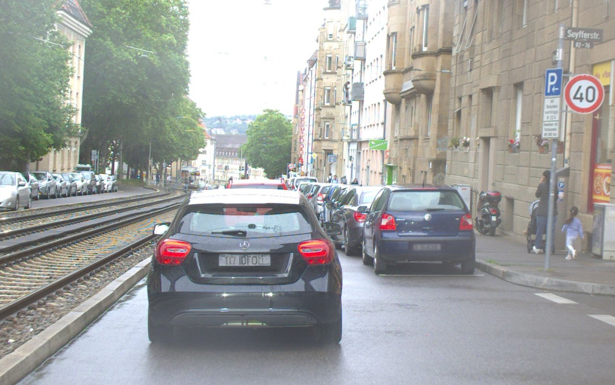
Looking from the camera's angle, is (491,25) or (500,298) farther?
(491,25)

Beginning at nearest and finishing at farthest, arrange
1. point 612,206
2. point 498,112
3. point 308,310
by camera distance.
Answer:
1. point 308,310
2. point 612,206
3. point 498,112

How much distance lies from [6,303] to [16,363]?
21.3 feet

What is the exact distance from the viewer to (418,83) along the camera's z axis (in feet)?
194

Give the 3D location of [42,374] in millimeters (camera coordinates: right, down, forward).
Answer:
(-2062, 1404, 10044)

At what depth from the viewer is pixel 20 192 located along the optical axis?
148ft

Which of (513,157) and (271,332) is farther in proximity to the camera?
(513,157)

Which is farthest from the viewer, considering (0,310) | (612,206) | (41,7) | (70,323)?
(41,7)

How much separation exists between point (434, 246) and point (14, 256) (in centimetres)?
765

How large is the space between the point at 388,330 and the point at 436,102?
40.9 metres

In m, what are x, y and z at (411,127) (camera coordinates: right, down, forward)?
(5.02, -3.09, 62.67)

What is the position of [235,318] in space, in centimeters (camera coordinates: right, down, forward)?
(-61, 107, 1102)

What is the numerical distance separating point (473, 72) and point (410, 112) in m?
21.6

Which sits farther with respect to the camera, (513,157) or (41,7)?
(41,7)

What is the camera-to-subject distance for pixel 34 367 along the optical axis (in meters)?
9.60

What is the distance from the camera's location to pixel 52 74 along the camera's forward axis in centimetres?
6602

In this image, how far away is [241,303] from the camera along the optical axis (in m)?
10.9

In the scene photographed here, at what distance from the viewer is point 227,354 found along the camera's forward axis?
11182 mm

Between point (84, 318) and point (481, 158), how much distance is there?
2916 centimetres

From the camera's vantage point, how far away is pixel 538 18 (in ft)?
107

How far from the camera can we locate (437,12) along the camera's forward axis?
51044 millimetres

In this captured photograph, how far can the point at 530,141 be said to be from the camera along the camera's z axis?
110 feet

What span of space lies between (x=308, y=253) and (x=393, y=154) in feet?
204
